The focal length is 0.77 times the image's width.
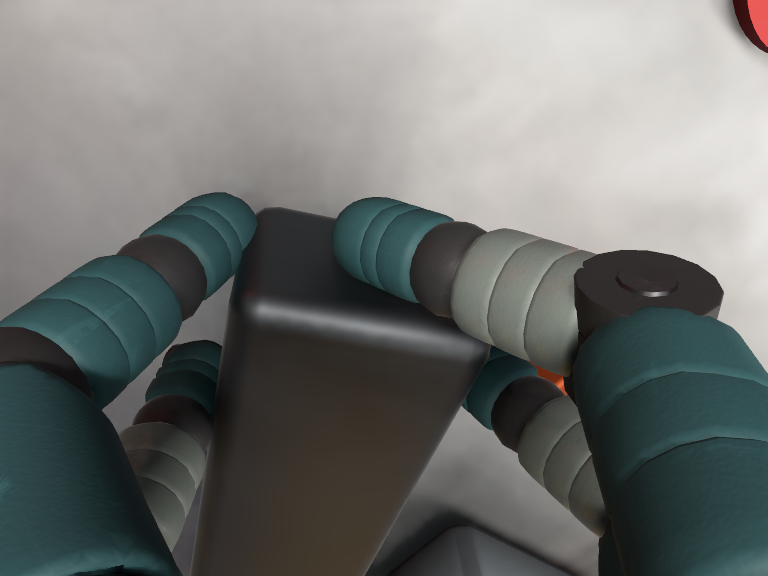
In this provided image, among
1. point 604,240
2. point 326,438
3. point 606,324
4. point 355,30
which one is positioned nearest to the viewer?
point 606,324

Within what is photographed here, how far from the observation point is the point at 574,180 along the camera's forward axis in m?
0.198

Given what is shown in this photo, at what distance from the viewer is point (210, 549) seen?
0.503ft

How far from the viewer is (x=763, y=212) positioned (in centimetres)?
21.4

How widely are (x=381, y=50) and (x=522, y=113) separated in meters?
0.048

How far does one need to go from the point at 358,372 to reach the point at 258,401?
21mm

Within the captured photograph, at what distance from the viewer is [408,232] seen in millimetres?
97

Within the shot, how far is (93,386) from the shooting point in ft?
0.263

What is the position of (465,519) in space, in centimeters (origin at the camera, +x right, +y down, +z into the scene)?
(3.9, 11.2, 28.7)

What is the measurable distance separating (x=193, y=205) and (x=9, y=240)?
0.112 metres

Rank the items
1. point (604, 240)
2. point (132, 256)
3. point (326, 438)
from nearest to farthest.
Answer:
point (132, 256)
point (326, 438)
point (604, 240)

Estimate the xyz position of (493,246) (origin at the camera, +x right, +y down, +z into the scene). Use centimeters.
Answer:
(1.6, -0.6, 8.7)

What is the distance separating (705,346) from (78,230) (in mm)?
182

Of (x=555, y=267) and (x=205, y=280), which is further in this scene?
(x=205, y=280)

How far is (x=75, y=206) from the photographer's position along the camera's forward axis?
0.602 ft

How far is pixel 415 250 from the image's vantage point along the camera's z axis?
0.096m

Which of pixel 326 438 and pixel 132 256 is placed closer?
pixel 132 256

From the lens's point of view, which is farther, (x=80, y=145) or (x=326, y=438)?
(x=80, y=145)

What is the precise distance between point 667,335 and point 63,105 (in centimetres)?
16.9

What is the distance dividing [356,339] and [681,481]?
0.063 metres

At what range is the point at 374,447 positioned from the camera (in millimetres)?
126

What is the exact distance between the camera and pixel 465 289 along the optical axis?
3.44 inches

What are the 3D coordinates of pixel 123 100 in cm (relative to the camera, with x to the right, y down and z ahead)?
(-7.4, -5.3, 16.9)
